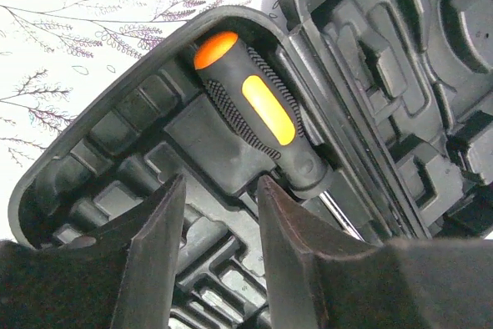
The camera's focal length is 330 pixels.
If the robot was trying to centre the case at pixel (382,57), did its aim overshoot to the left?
yes
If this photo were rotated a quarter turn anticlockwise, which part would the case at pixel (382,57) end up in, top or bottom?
top
